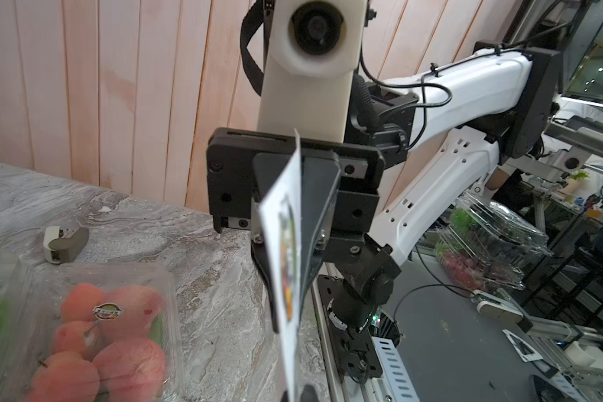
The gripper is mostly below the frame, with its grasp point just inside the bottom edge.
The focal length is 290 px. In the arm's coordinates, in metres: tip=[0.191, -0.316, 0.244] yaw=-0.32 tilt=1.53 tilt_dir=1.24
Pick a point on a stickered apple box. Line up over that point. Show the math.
Stickered apple box: at (102, 341)
Spot straight below the gripper: below the image
Error right in the image ≈ -0.149 m
Error up in the image ≈ 0.141 m
Image right, in the arm's axes = (cos(yaw), sin(yaw)) = (cos(-0.32), sin(-0.32)) = (0.949, -0.315)
Image up, in the arm's axes = (-sin(yaw), cos(yaw)) = (0.315, 0.949)
Move = error right * image right + error up * image up = -0.149 * (0.949, -0.315) + 0.141 * (0.315, 0.949) = (-0.097, 0.181) m
Goal = tip + move = (0.191, -0.316) + (-0.097, 0.181) = (0.094, -0.135) m
Distance to move = sqrt((-0.097)^2 + 0.181^2) = 0.205 m
Lined up already (within 0.02 m)? 0.205 >= 0.02, so no
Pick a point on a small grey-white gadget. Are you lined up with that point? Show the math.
Small grey-white gadget: at (65, 241)
Spot straight below the gripper: below the image
Error right in the image ≈ -0.280 m
Error up in the image ≈ 0.284 m
Image right, in the arm's axes = (cos(yaw), sin(yaw)) = (cos(-0.32), sin(-0.32)) = (0.949, -0.315)
Image up, in the arm's axes = (-sin(yaw), cos(yaw)) = (0.315, 0.949)
Move = error right * image right + error up * image up = -0.280 * (0.949, -0.315) + 0.284 * (0.315, 0.949) = (-0.176, 0.358) m
Goal = tip + move = (0.191, -0.316) + (-0.176, 0.358) = (0.015, 0.042) m
Distance to move = sqrt((-0.176)^2 + 0.358^2) = 0.399 m
Lined up (within 0.02 m)? 0.399 >= 0.02, so no
